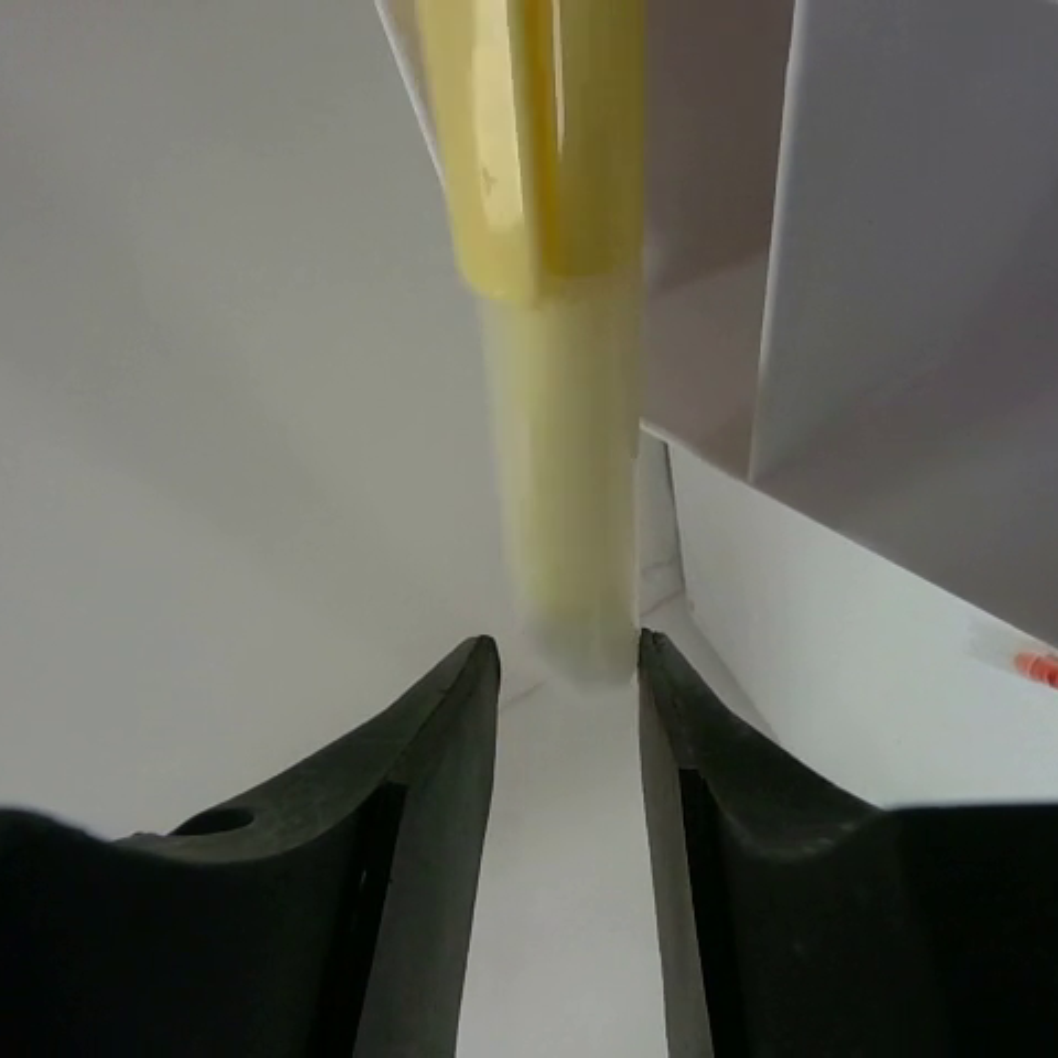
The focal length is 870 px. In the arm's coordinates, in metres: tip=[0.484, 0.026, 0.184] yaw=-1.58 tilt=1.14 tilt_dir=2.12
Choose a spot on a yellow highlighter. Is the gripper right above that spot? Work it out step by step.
Yellow highlighter: at (534, 78)
Spot straight below the gripper: (568, 647)
Gap right in the picture ≈ -0.042 m
Gap up in the picture ≈ 0.079 m
Picture right, in the arm's axes = (cos(yaw), sin(yaw)) = (cos(-1.58), sin(-1.58)) = (-0.009, -1.000)
Picture up, in the arm's axes = (-sin(yaw), cos(yaw)) = (1.000, -0.009)
Move = gap right × picture right + gap up × picture up = -0.042 × (-0.009, -1.000) + 0.079 × (1.000, -0.009) = (0.079, 0.041) m
New position = tip + move = (0.484, 0.026) + (0.079, 0.041) = (0.563, 0.067) m
Distance to move = √(0.079² + 0.041²) = 0.089 m
Lined up (within 0.02 m)? 0.089 ≥ 0.02, so no
